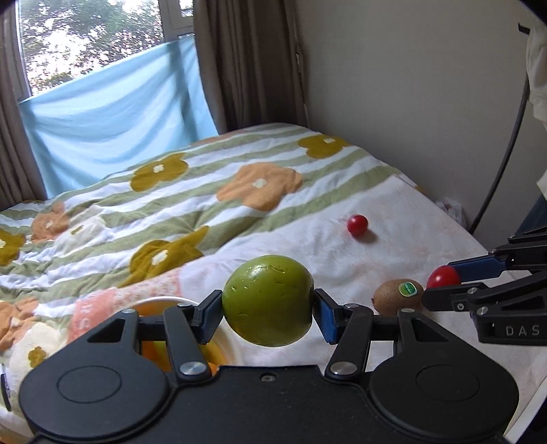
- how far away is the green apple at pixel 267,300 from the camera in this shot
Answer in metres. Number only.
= 0.123
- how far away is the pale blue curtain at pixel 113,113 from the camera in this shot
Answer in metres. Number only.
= 1.103
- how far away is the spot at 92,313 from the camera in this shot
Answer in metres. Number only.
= 0.291
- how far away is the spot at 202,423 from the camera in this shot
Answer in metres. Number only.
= 0.041
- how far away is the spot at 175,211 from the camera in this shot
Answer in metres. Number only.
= 0.782
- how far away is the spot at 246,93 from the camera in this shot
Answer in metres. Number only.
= 1.264
